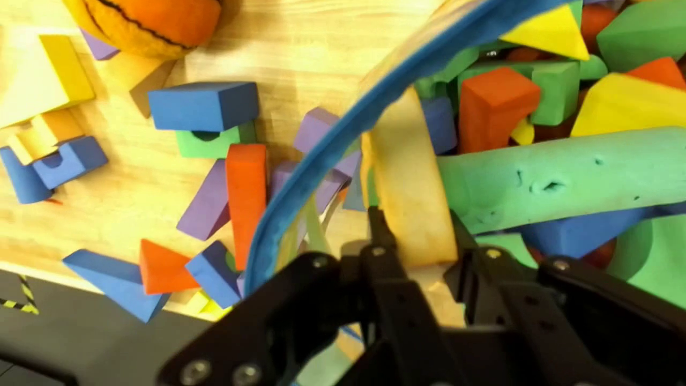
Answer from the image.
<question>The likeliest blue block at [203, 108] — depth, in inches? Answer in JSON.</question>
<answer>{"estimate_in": 13.7}</answer>
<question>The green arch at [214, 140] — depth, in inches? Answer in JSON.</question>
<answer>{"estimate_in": 15.8}</answer>
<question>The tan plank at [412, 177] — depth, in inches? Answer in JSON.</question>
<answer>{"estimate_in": 6.2}</answer>
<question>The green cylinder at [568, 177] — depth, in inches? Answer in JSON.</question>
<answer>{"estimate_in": 6.8}</answer>
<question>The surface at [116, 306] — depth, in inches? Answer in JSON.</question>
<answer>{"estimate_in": 81.1}</answer>
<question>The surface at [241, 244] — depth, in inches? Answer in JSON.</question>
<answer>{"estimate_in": 16.8}</answer>
